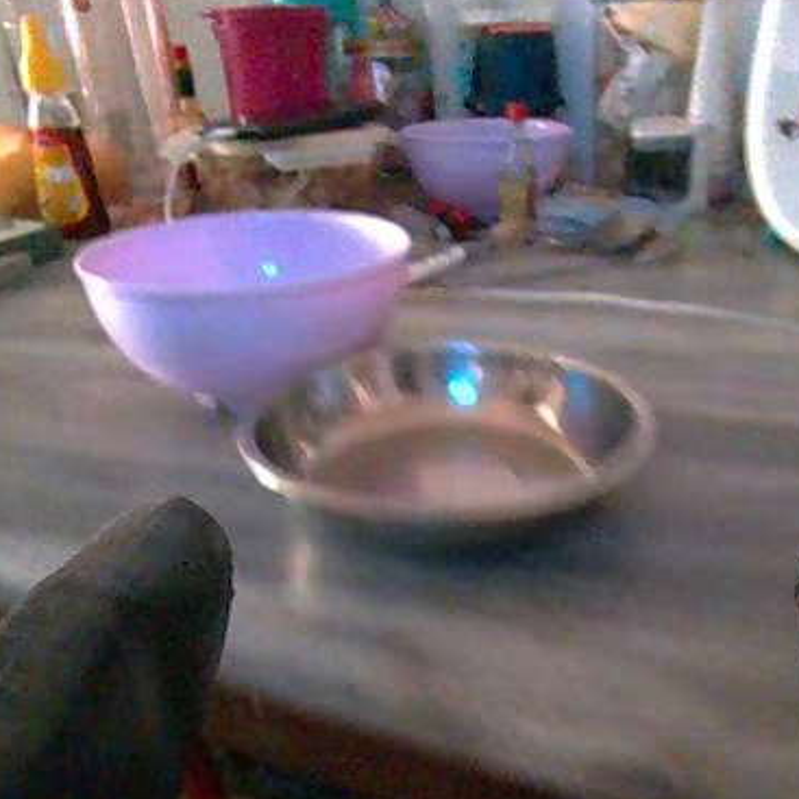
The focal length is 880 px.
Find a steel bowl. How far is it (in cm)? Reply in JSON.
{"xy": [458, 443], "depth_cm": 33.2}
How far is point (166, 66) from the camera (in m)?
0.724
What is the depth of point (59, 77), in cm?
65.6
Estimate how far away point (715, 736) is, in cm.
21.8
